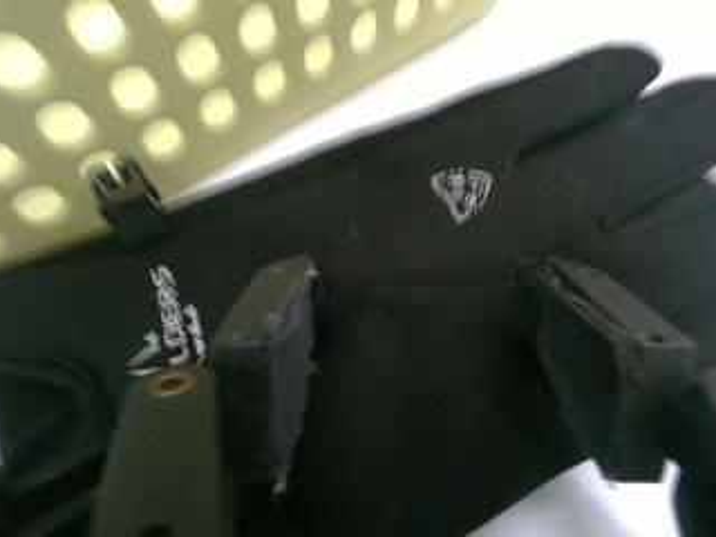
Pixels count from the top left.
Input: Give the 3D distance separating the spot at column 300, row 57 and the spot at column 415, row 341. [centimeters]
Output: ~7.8 centimeters
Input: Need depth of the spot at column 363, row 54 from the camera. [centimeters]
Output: About 13.9 centimeters.
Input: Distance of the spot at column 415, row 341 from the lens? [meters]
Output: Close to 0.100 meters.
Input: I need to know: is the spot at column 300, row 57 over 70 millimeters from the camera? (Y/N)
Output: Y
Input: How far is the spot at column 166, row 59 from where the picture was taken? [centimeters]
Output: Maybe 10.2 centimeters.
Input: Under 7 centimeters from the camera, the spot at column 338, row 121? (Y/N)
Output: N
